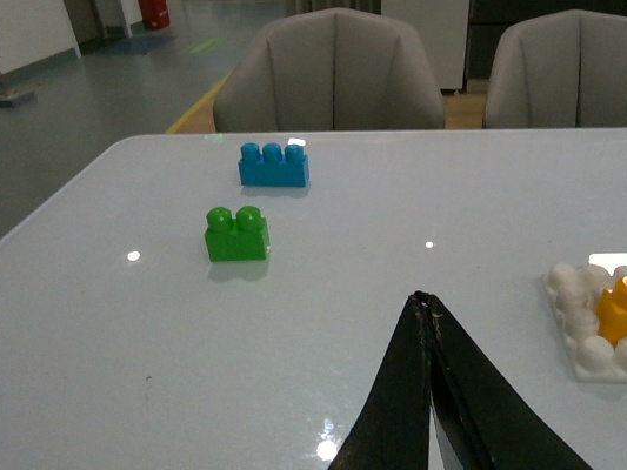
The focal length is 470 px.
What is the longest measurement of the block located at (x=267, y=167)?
Approx. 9.6cm.
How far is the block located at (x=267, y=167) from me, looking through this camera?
Approx. 66.4cm.
